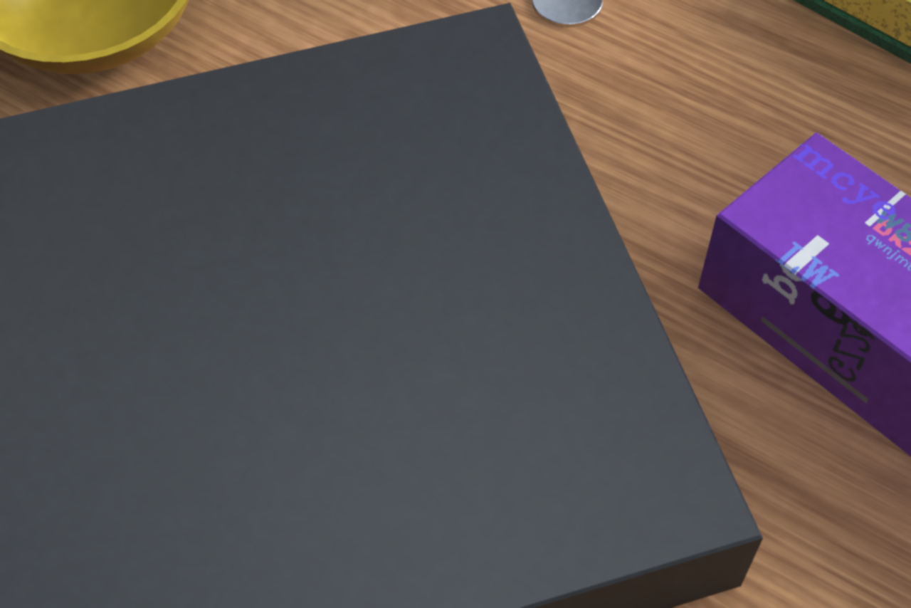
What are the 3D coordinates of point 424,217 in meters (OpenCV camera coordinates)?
(-0.009, -0.025, 0.380)

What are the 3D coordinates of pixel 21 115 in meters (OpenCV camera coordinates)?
(-0.134, -0.058, 0.404)

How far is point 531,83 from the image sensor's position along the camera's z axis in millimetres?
409

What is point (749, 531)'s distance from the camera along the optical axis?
32.5 cm

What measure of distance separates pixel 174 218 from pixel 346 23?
4.96 inches

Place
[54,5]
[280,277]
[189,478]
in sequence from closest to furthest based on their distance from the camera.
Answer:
1. [189,478]
2. [280,277]
3. [54,5]

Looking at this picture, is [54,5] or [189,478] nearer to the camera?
[189,478]

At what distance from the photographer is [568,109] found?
0.45 m

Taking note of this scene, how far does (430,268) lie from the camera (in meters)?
0.37

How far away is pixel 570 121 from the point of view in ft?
1.46

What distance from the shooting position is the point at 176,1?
46.1 cm

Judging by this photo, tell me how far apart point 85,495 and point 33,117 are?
0.435ft

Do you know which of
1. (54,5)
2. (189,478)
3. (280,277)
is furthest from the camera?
(54,5)

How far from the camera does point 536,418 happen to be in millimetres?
343

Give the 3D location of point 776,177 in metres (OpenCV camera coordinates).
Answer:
(0.094, -0.037, 0.381)

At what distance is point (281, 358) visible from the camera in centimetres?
35.4

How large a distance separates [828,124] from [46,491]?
0.28 m

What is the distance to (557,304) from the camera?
0.36m

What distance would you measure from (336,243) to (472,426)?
7.1 cm

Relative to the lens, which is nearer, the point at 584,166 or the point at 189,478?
the point at 189,478

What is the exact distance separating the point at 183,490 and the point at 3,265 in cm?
9.2

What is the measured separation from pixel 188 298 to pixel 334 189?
0.180 feet

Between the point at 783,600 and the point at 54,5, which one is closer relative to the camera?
the point at 783,600
